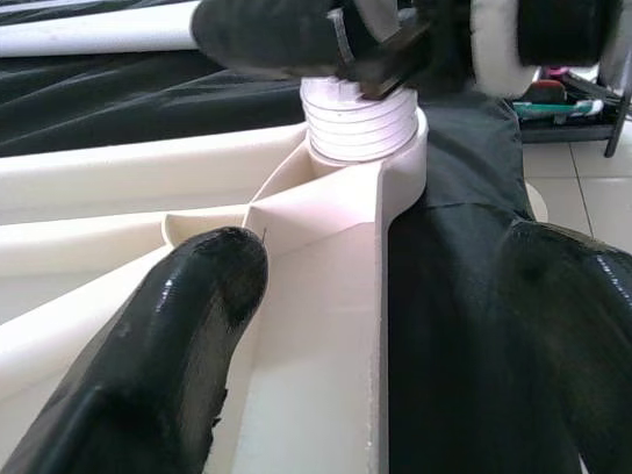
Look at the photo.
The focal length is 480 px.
| the spot at x=255, y=63 depth from viewpoint | 156 millimeters |
| the spot at x=508, y=468 depth estimate | 144 millimeters |
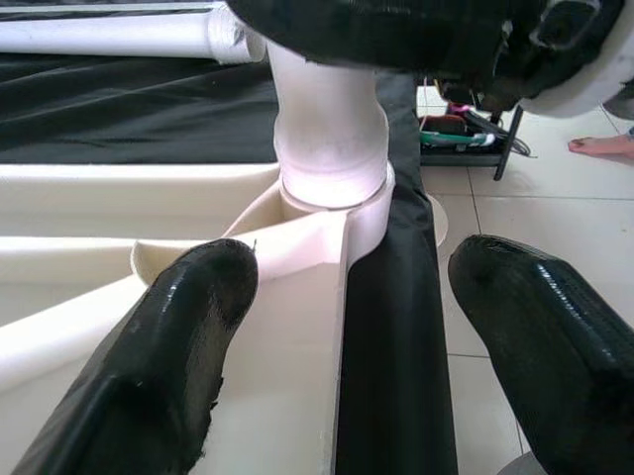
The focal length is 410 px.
| the spot at x=162, y=280 depth from viewpoint | 73 millimeters |
| the spot at x=295, y=168 depth estimate | 206 millimeters |
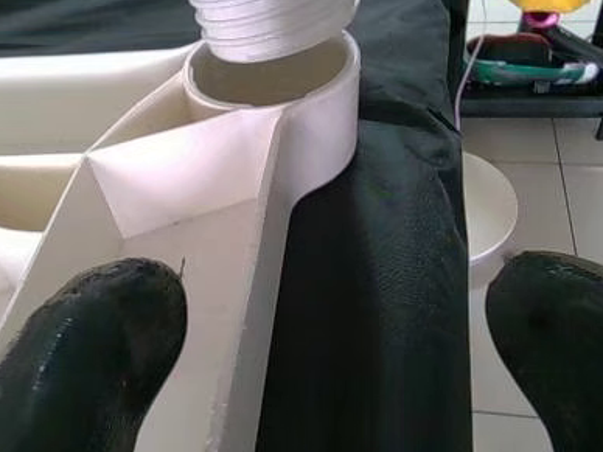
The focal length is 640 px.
| the spot at x=170, y=53 depth from viewpoint | 248 millimeters |
| the spot at x=460, y=445 depth estimate | 157 millimeters |
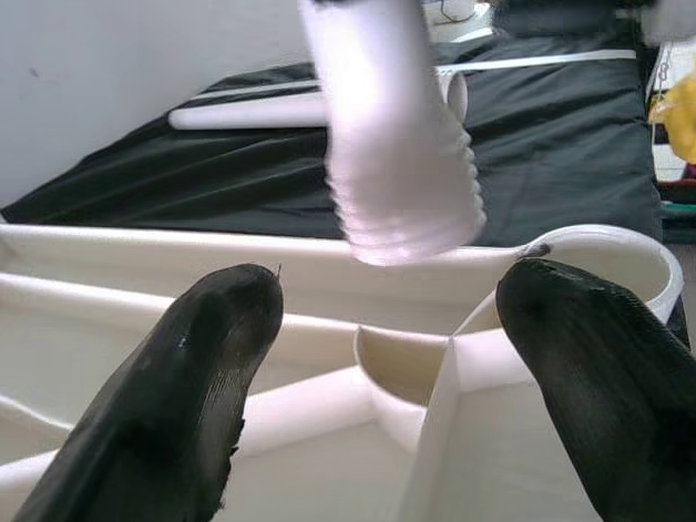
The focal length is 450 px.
| the spot at x=28, y=288 depth from viewpoint | 271 millimeters |
| the spot at x=553, y=294 depth estimate | 78 millimeters |
